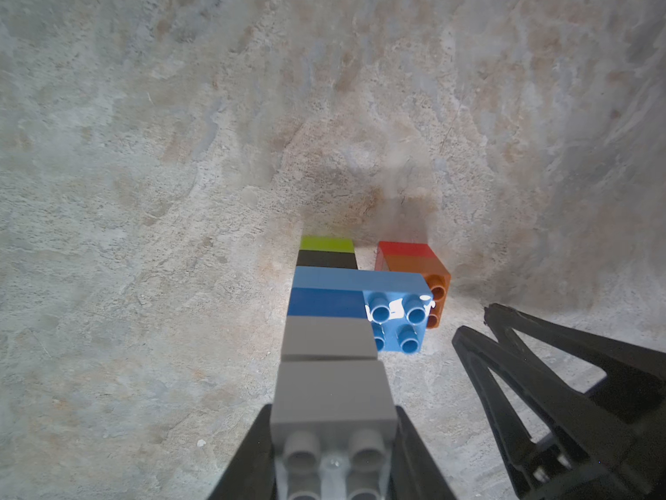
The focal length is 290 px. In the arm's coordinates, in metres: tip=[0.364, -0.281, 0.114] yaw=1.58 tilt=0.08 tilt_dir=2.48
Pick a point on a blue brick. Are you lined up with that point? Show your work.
Blue brick: pixel (320, 308)
Spot straight below the gripper: (328, 272)
Error right in the image ≈ -0.004 m
Error up in the image ≈ 0.023 m (measured in the arm's xy plane; from this camera angle, the point appears below the landing spot)
Image right, in the arm's axes = (cos(yaw), sin(yaw)) = (cos(1.58), sin(1.58)) = (-0.009, 1.000)
Image up, in the arm's axes = (-sin(yaw), cos(yaw)) = (-1.000, -0.009)
Move = error right × image right + error up × image up = -0.004 × (-0.009, 1.000) + 0.023 × (-1.000, -0.009) = (-0.023, -0.004) m
Target = tip + move = (0.364, -0.281) + (-0.023, -0.004) = (0.341, -0.285) m
Length of the move = √((-0.023)² + (-0.004)²) = 0.023 m
Lined up (within 0.02 m)? 0.023 ≥ 0.02, so no
